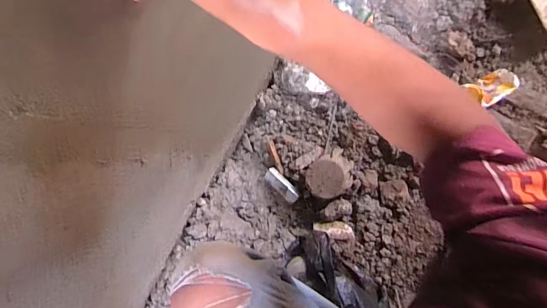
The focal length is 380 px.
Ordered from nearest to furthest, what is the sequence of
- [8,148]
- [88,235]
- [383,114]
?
[8,148] < [383,114] < [88,235]

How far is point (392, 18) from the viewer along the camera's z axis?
0.769 meters

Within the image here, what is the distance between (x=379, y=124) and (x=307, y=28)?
0.393ft

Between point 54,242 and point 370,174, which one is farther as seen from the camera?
point 370,174

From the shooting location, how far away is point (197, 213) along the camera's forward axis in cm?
79.3

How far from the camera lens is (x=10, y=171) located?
27.7 centimetres

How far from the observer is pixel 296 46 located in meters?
0.257

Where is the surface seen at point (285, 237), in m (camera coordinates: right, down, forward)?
(0.026, 0.177, 0.804)

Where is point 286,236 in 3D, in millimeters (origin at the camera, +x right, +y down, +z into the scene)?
(27, 176, 804)

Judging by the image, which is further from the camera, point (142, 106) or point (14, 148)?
point (142, 106)

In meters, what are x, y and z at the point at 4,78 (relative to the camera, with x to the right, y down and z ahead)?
(-0.165, -0.046, 0.231)

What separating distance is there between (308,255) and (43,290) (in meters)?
0.452

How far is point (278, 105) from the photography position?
2.677 feet

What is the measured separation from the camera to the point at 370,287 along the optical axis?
2.506 ft

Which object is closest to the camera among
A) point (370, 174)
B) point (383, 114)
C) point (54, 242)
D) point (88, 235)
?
point (383, 114)

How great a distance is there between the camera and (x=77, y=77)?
28.6 cm

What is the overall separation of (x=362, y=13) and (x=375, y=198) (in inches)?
14.80

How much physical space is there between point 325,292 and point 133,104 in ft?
1.657

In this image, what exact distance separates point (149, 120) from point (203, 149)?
0.698 feet

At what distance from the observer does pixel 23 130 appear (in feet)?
0.880

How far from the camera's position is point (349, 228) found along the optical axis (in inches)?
30.18

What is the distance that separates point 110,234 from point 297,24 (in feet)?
1.220

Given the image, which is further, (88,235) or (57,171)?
(88,235)
